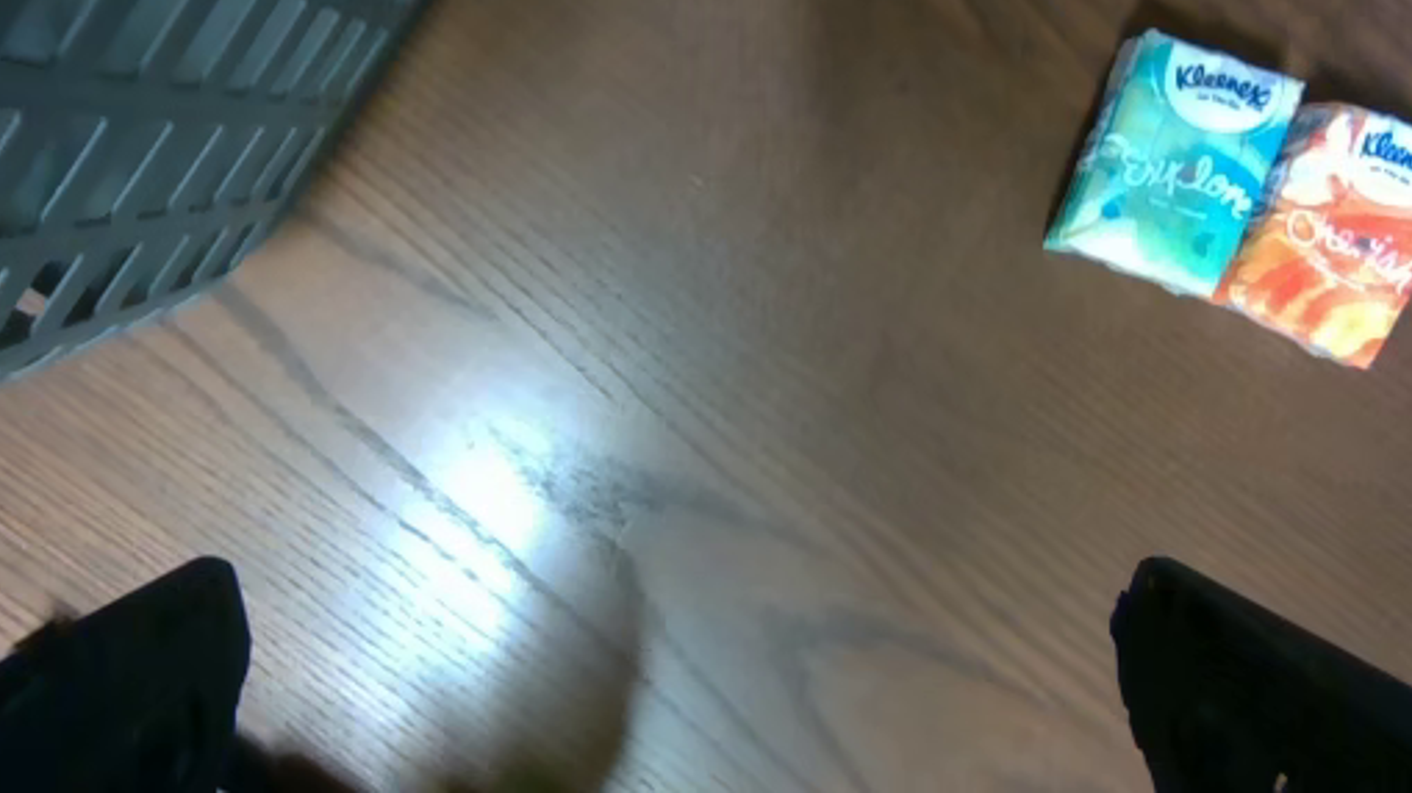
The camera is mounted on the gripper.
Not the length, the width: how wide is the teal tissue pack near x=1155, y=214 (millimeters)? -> around 54 mm
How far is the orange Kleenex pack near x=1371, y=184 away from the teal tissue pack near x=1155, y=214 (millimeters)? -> around 67 mm
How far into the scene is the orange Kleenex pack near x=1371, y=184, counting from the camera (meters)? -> around 0.278 m
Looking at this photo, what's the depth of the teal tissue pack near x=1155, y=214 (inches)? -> around 11.2 in
